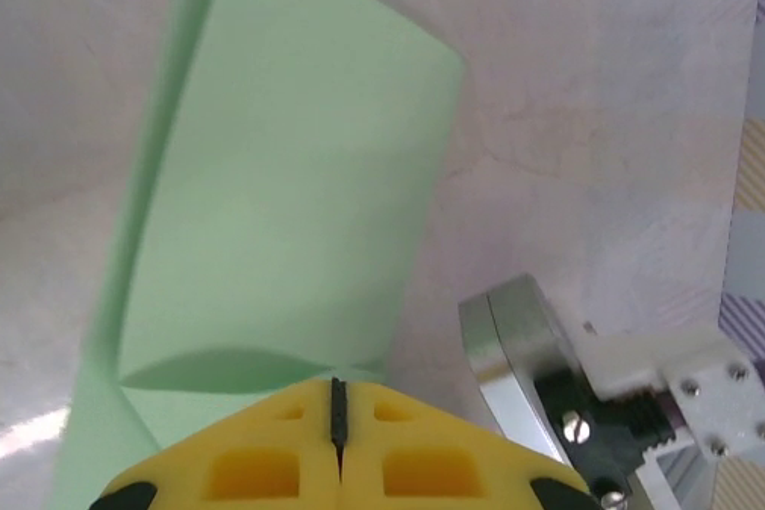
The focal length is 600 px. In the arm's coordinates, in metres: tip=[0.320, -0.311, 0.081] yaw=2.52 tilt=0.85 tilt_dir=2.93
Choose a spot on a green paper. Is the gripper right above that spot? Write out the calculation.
Green paper: pixel (261, 268)
Going straight down, the gripper lands at: (143, 319)
Offset right in the picture ≈ 0.033 m
Offset up in the picture ≈ 0.005 m
Picture right, in the arm's axes = (cos(yaw), sin(yaw)) = (cos(2.52), sin(2.52)) = (-0.813, 0.582)
Picture up, in the arm's axes = (-sin(yaw), cos(yaw)) = (-0.582, -0.813)
Move = offset right * picture right + offset up * picture up = 0.033 * (-0.813, 0.582) + 0.005 * (-0.582, -0.813) = (-0.030, 0.015) m
New position = tip + move = (0.320, -0.311) + (-0.030, 0.015) = (0.290, -0.296) m
Length of the move = sqrt((-0.030)^2 + 0.015^2) = 0.034 m
Lined up (within 0.02 m)? 0.034 >= 0.02, so no
